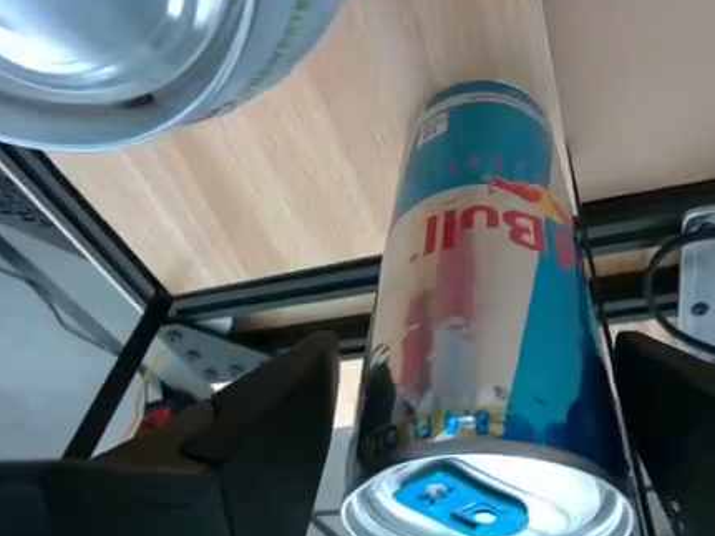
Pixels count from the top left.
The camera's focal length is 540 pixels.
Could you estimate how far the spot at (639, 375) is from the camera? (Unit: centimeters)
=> 8.9 centimeters.
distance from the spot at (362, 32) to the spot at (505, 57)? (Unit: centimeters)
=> 4.3 centimeters.
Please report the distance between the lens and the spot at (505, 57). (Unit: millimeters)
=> 155 millimeters.
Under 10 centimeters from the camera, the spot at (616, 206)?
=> No.
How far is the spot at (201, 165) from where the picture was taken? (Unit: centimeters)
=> 21.2 centimeters.
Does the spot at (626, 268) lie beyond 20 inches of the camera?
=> No.
